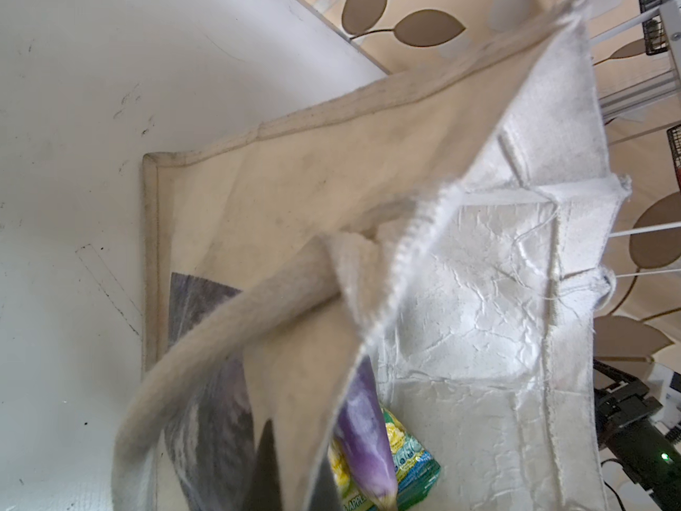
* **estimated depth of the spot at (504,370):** 30.8 cm.
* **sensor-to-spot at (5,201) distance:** 21.5 cm.
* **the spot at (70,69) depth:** 25.7 cm.
